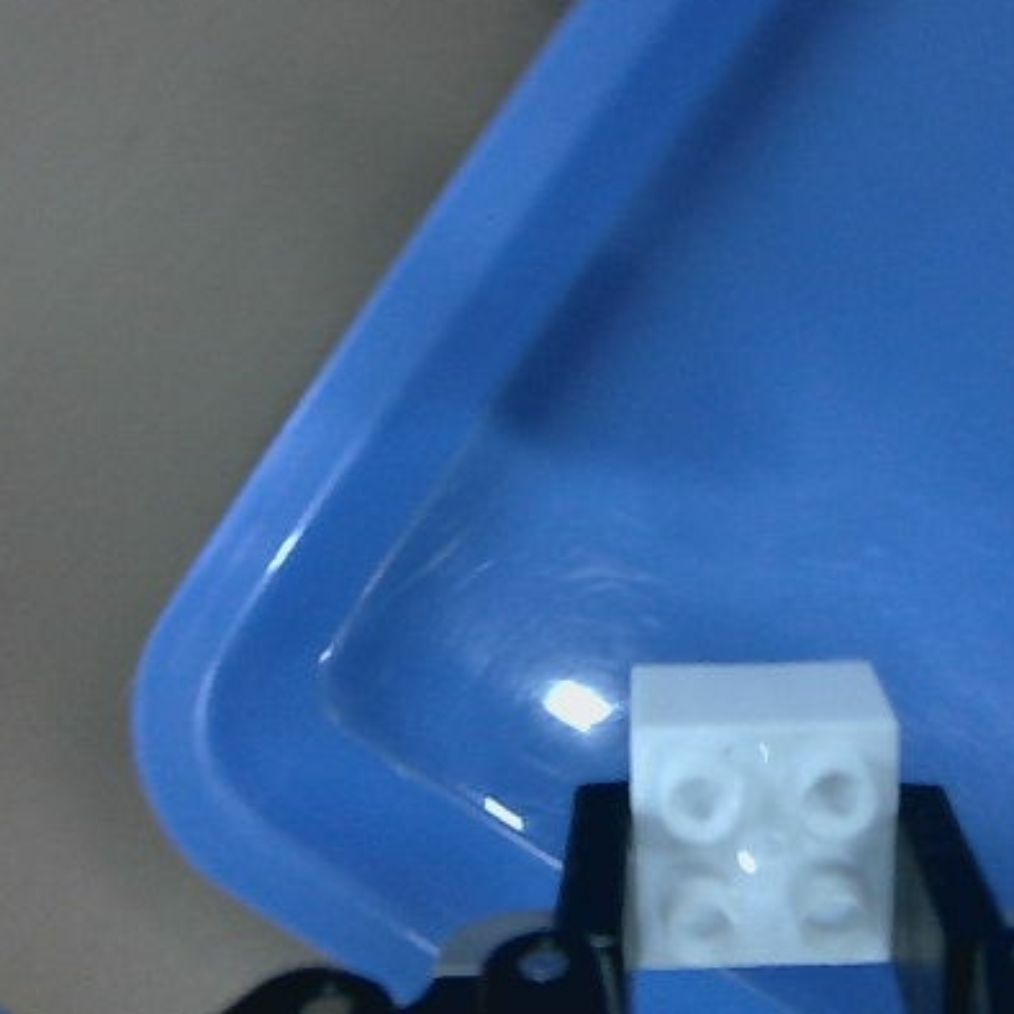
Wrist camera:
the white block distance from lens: 0.14 m
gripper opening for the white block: 0.03 m
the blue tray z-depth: 0.23 m
